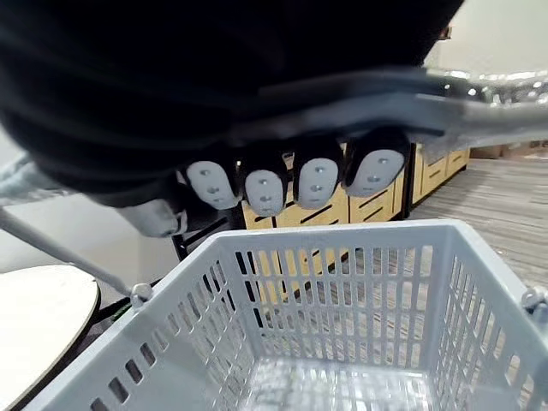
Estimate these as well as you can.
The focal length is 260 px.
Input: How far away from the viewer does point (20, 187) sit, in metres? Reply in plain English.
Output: Maybe 0.075 meters.
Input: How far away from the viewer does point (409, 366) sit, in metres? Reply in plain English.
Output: Maybe 0.298 meters.
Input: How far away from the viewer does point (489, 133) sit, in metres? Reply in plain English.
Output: Maybe 0.062 meters.
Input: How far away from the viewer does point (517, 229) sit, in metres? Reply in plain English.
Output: Maybe 1.371 meters.
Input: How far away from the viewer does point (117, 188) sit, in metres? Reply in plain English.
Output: Maybe 0.070 meters.
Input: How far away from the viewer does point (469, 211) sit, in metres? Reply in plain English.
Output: Maybe 1.594 meters.
